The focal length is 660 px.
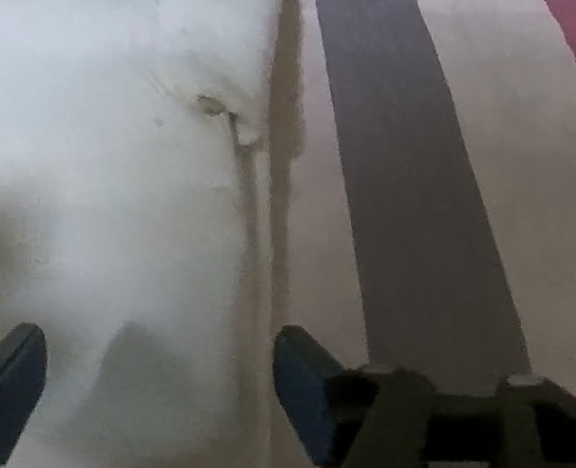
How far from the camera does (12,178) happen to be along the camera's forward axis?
0.220 meters

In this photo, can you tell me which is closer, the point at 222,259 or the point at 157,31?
the point at 222,259

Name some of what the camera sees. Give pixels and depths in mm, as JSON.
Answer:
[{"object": "white knit garment", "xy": [71, 110], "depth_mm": 230}, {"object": "striped bedspread", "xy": [405, 110], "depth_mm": 255}]

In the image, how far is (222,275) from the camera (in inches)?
7.80

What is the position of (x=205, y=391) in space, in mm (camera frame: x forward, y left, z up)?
(183, 22, -44)

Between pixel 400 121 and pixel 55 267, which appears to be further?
pixel 400 121

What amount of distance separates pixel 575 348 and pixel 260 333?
3.79 inches

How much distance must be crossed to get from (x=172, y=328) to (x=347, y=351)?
0.171 ft

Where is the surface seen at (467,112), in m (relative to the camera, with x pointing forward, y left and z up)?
(0.253, -0.071, 0.046)

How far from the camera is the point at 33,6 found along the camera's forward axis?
27.1 cm

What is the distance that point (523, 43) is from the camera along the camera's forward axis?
0.273 metres

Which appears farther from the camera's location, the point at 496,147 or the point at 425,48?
the point at 425,48

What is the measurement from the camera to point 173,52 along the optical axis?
23.5cm

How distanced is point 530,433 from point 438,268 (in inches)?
5.35

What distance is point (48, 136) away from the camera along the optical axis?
0.227 meters

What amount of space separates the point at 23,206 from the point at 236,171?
0.073 metres

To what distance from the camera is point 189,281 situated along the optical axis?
0.198 metres

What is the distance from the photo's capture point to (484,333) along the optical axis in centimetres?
19.6
